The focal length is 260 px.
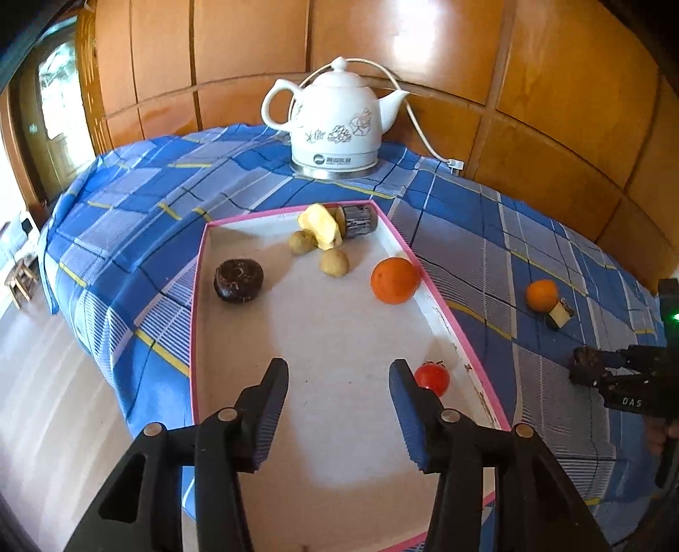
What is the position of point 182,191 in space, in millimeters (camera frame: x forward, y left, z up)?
(323, 236, 159)

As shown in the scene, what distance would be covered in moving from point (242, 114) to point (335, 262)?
2.025ft

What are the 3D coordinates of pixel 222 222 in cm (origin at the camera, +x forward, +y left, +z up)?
(25.0, 12.1, 7.8)

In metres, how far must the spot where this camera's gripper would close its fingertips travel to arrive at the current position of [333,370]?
0.06

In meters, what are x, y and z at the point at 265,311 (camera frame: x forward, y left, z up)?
(0.213, 0.060, -0.013)

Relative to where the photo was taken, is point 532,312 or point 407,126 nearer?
point 532,312

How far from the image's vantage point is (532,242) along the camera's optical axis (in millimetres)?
333

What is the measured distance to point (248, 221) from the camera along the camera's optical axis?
0.849 ft

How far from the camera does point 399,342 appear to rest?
0.20 m

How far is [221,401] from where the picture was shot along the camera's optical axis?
0.16m

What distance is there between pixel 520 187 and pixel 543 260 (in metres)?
0.23

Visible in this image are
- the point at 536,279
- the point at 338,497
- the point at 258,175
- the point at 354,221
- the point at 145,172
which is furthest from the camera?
the point at 145,172

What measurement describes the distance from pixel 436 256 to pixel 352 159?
0.20 metres

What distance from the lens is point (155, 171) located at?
16.89 inches

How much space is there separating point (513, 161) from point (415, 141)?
216mm

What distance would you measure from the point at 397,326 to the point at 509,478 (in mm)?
166

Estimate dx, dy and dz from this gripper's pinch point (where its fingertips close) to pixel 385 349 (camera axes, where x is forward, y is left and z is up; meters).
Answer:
(0.066, -0.037, -0.007)

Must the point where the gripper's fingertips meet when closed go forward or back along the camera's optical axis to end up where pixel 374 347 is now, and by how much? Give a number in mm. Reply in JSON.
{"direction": "forward", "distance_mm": 67}

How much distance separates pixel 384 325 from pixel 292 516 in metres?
0.16

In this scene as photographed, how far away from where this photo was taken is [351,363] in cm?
18.8

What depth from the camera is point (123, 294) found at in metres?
0.19

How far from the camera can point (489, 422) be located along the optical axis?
0.14m

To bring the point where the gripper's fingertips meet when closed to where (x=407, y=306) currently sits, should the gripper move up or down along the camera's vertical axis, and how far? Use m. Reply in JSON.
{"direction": "up", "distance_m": 0.026}

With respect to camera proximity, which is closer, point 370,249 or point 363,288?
point 363,288

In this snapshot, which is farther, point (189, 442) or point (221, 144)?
point (221, 144)

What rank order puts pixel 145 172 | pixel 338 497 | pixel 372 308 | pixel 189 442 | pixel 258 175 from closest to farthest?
pixel 189 442 < pixel 338 497 < pixel 372 308 < pixel 258 175 < pixel 145 172

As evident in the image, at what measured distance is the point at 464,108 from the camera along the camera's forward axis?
1.201ft
